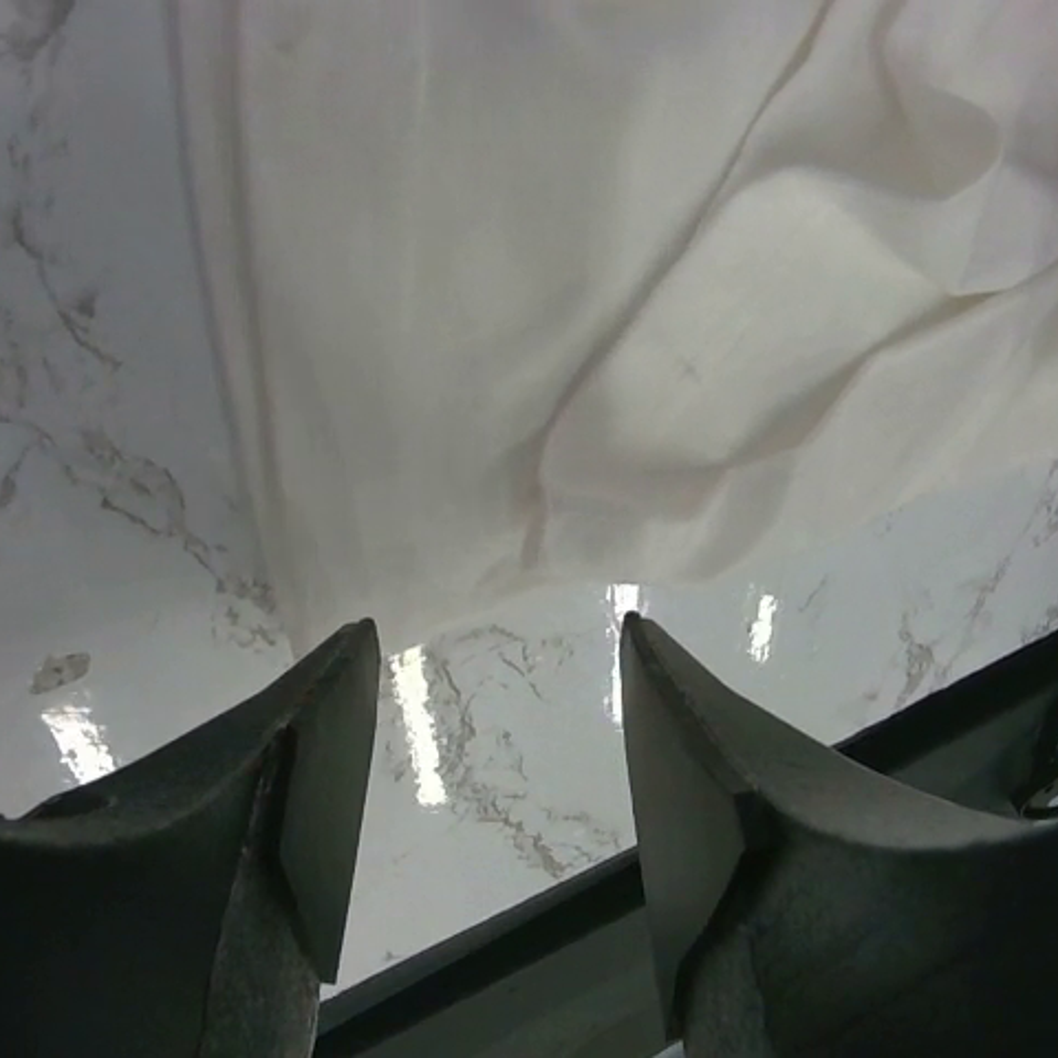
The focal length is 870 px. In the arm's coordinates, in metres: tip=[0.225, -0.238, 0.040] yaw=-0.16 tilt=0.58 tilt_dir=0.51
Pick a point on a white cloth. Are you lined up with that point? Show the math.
White cloth: at (602, 287)
Where the gripper would land: (425, 556)
Gap right in the image ~ 0.037 m
Gap up in the image ~ 0.049 m
Image right, in the arm's axes = (cos(yaw), sin(yaw)) = (cos(-0.16), sin(-0.16)) = (0.987, -0.159)
Image up, in the arm's axes = (-sin(yaw), cos(yaw)) = (0.159, 0.987)
Move = gap right * image right + gap up * image up = 0.037 * (0.987, -0.159) + 0.049 * (0.159, 0.987) = (0.044, 0.042) m
Target = tip + move = (0.225, -0.238) + (0.044, 0.042) = (0.269, -0.196) m
Length of the move = sqrt(0.044**2 + 0.042**2) = 0.061 m
Lined up (within 0.02 m)? 0.061 >= 0.02, so no
